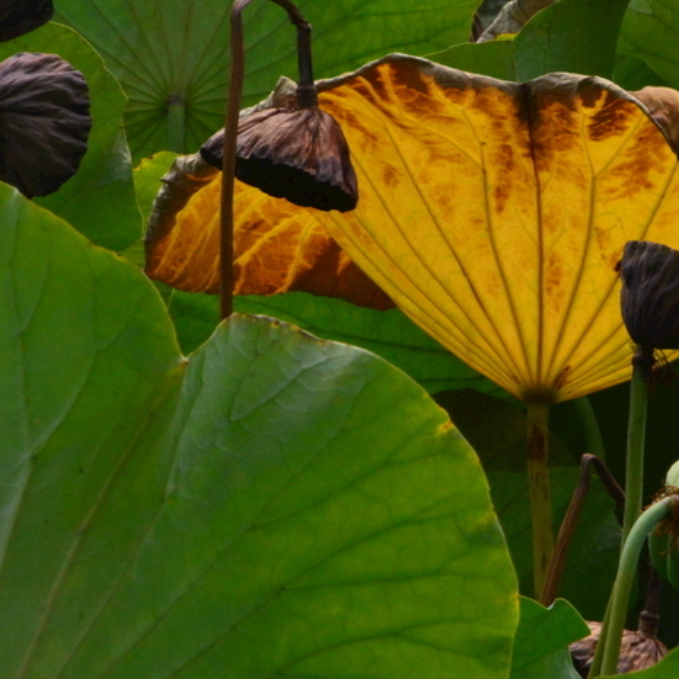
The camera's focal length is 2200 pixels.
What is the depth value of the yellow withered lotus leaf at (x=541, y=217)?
1.37 m
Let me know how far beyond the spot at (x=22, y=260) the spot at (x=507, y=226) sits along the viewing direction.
0.21 m
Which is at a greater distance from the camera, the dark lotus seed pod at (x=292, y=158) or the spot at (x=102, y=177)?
the spot at (x=102, y=177)
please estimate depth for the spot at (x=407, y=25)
1.85 m
